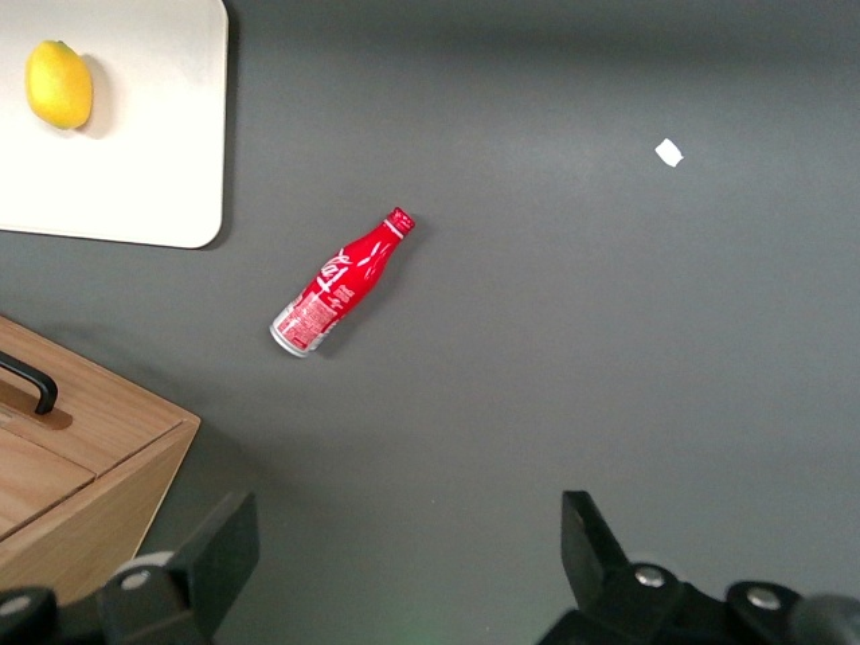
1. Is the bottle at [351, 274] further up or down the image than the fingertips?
Up
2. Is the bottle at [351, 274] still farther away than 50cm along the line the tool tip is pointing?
No
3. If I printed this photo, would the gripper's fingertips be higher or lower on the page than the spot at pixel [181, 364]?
Lower
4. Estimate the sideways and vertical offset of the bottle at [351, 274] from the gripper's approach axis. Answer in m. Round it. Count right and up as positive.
-0.08, 0.05
